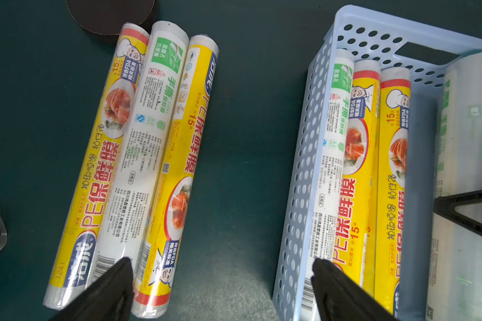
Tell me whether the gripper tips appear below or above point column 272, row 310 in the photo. In the photo, the gripper tips are above point column 272, row 310.
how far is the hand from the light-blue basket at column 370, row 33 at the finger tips Something like 28.2 centimeters.
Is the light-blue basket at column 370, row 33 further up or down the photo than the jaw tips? In the photo, the light-blue basket at column 370, row 33 appears further up.
